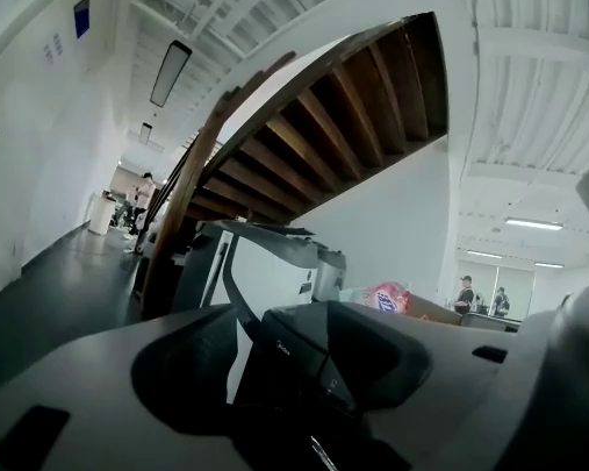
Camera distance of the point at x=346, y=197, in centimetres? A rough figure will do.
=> 199 centimetres
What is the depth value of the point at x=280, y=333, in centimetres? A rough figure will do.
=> 41 centimetres
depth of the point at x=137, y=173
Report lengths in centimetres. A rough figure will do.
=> 374 centimetres
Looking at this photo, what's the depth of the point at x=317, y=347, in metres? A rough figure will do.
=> 0.34 metres
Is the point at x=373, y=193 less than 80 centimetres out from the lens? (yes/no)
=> no
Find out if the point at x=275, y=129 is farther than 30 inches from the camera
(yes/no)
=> yes
